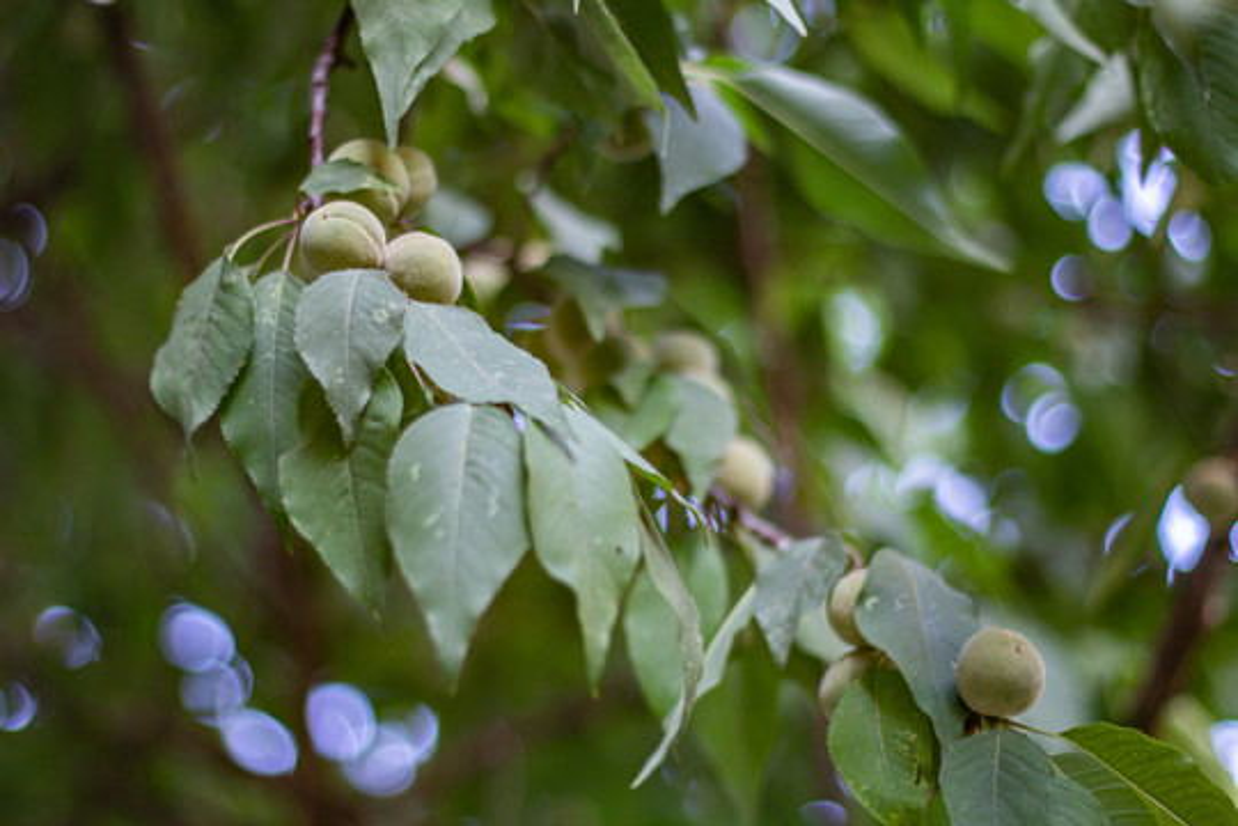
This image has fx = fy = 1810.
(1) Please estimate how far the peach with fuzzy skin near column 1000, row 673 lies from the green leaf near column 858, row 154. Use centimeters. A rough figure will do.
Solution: approximately 21 centimeters
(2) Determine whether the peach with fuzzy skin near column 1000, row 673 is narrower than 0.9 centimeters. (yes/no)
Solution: no
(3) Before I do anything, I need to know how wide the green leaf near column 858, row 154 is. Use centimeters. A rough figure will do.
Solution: approximately 4 centimeters
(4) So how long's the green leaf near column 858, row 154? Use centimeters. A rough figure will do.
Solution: approximately 11 centimeters
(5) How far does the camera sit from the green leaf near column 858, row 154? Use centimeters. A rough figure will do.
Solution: approximately 58 centimeters
